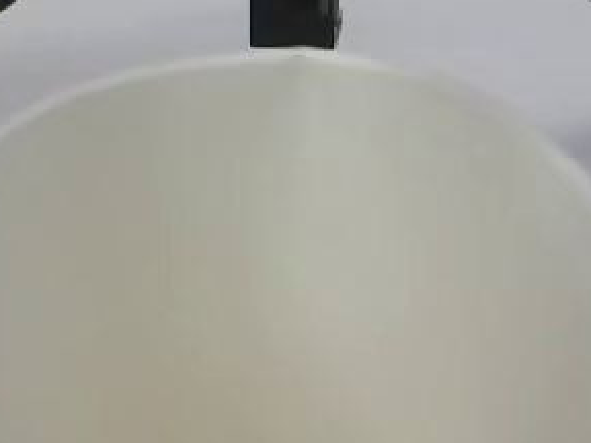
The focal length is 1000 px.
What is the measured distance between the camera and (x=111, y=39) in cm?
46.6

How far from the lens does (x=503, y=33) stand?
46.9cm

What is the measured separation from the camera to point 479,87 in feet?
1.40

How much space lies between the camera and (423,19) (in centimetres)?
48.3

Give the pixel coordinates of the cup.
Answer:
[251, 380]
